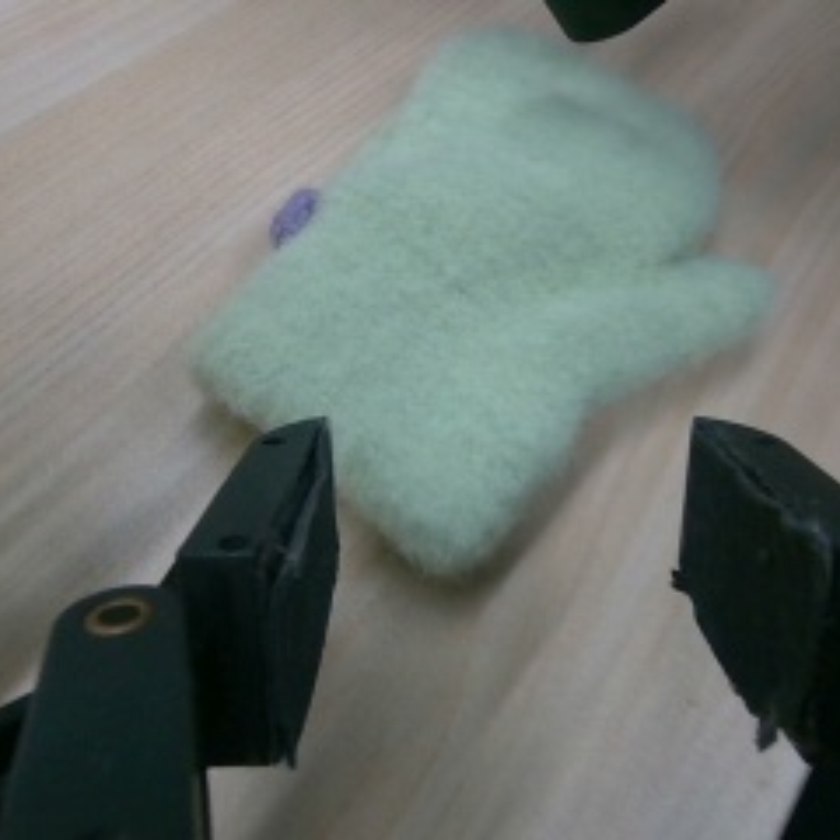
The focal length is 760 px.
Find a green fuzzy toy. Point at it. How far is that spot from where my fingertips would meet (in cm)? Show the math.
Where the fingertips would meet: pixel (516, 470), depth ≈ 11.4 cm
Green fuzzy toy: pixel (491, 288), depth ≈ 13.1 cm
Ahead = object depth − fingertip depth = 13.1 − 11.4 = 1.7 cm
Right of the fingertips ≈ -0.3 cm
Down from the fingertips ≈ -3.0 cm
Straight-line distance = √(ahead² + right² + down²) = √(1.7² + (-0.3)² + (-3.0)²) = 3.5 cm
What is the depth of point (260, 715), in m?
0.069
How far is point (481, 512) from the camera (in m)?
0.116
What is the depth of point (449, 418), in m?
0.119
